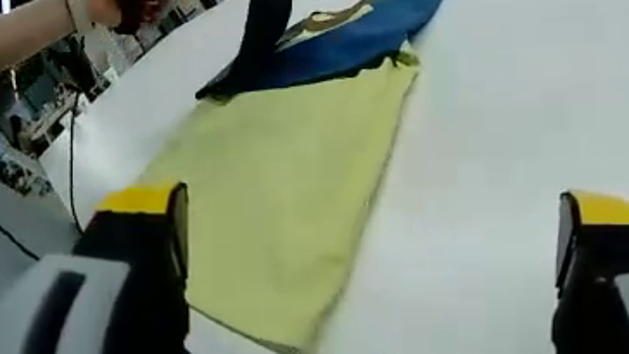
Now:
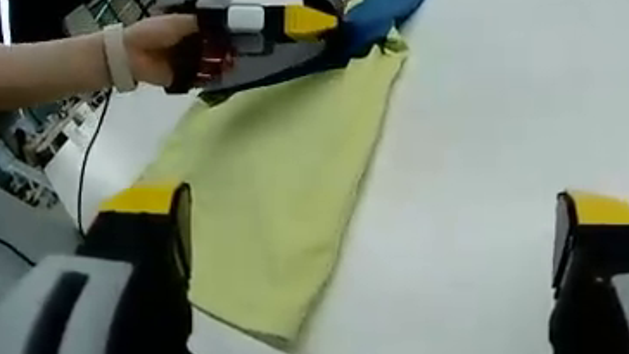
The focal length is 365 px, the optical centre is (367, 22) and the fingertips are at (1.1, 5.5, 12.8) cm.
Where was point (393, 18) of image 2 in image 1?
[404, 30]
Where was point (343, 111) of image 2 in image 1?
[353, 121]
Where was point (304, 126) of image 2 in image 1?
[314, 134]
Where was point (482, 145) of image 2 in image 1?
[494, 162]
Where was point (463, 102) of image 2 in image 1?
[476, 119]
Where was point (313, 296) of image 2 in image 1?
[326, 307]
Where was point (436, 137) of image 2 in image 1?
[448, 152]
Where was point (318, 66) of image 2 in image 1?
[327, 74]
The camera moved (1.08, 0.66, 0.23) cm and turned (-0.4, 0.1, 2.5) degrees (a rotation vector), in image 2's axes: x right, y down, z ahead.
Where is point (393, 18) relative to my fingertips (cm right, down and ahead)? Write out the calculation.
In image 1: (404, 30)
Lens distortion: small
With the camera's turn undone = (404, 30) rotated by (0.4, -0.1, -2.5) degrees = (404, 26)
Shift in x = 404 − 393 = 11 px
Pixels from centre = 404 − 367 = 37 px
Depth = (focal length × move right − pixels from centre × move ahead) / shift = (365 × 1.08 − 37 × 0.23) / 11 = (394.2 − 8.51) / 11 = 385.69 / 11 = 35.1 cm
Right of the camera = (x − centre x) × depth / focal length = (393 − 367) × 35.1 / 365 = 2.5 cm
Down from the camera = (y − centre y) × depth / focal length = (18 − 22) × 35.1 / 365 = -0.4 cm
Offset = (right, down, depth) − fingertips = (2.5, -0.4, 35.1) − (1.1, 5.5, 12.8) = (1.4, -5.9, 22.3) cm
Between the fingers? no
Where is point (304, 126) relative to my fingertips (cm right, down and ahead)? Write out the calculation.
In image 1: (314, 134)
Lens distortion: small
With the camera's turn undone = (314, 134) rotated by (0.4, -0.1, -2.5) degrees = (318, 133)
Shift in x = 318 − 304 = 14 px
Pixels from centre = 318 − 367 = -49 px
Depth = (focal length × move right − pixels from centre × move ahead) / shift = (365 × 1.08 − (-49) × 0.23) / 14 = (394.2 − (-11.27)) / 14 = 405.47 / 14 = 29.0 cm
Right of the camera ≈ -5.2 cm
Down from the camera ≈ 8.6 cm
Offset = (right, down, depth) − fingertips = (-5.2, 8.6, 29.0) − (1.1, 5.5, 12.8) = (-6.3, 3.1, 16.2) cm
Between the fingers? no
